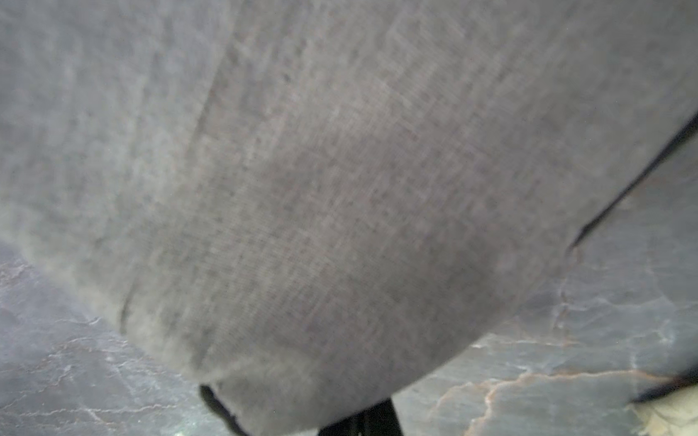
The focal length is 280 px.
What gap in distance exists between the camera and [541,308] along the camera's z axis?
0.10 m

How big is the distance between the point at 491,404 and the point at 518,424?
0.046 ft

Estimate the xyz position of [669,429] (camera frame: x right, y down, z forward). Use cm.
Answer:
(10.9, 6.7, 9.3)

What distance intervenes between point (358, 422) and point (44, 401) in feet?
0.76

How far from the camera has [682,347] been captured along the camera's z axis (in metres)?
0.09

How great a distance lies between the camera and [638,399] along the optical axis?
0.10 meters

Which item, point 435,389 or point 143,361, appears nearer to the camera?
point 435,389

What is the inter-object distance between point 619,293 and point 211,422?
0.20 meters

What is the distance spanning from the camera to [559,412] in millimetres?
110

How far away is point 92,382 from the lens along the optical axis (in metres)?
0.17

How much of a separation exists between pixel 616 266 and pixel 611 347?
30 millimetres

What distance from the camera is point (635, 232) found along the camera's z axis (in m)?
0.09

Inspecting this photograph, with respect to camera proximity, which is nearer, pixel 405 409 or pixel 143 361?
pixel 405 409

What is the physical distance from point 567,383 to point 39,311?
25.8 centimetres

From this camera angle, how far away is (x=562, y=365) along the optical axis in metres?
0.10

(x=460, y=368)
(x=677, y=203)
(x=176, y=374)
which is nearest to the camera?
(x=677, y=203)

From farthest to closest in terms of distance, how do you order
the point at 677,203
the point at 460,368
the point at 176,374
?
the point at 176,374 → the point at 460,368 → the point at 677,203

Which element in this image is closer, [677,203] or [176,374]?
[677,203]

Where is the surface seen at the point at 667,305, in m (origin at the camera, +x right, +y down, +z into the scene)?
(0.105, 0.027, 0.091)

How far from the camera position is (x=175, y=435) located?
0.17m

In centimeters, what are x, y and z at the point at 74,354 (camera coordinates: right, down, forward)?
(-15.6, 7.2, 16.0)

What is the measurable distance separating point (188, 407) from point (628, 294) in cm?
20.7

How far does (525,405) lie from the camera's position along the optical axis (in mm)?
111
